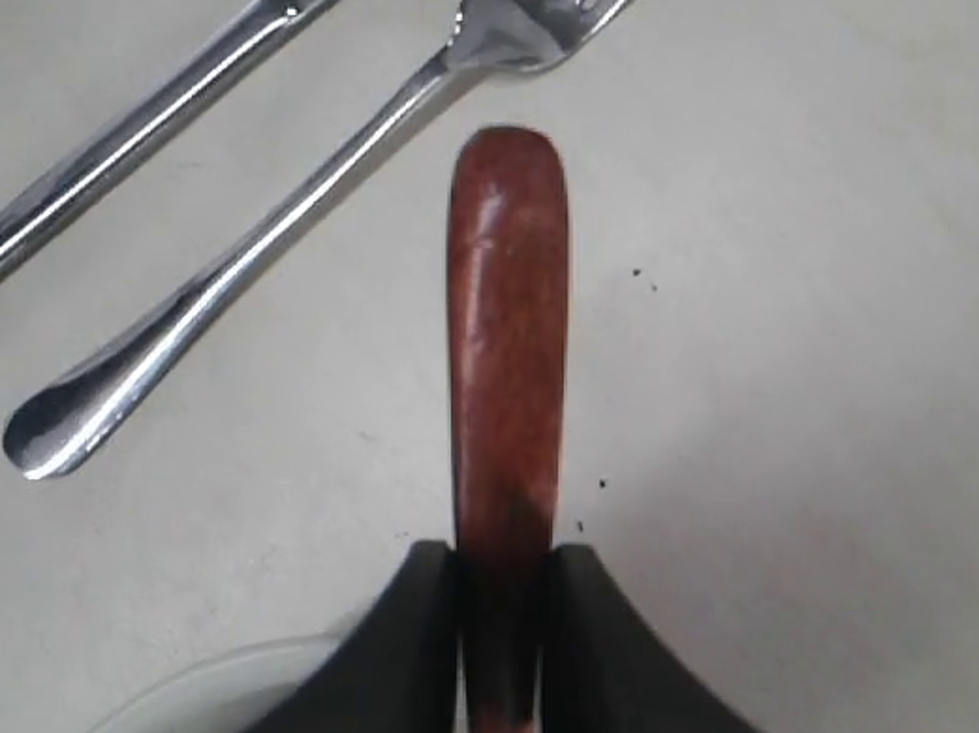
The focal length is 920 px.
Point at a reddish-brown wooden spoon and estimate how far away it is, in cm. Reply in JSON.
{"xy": [508, 222], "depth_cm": 8.6}
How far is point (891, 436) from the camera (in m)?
0.180
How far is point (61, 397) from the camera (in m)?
0.214
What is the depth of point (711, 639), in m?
0.184
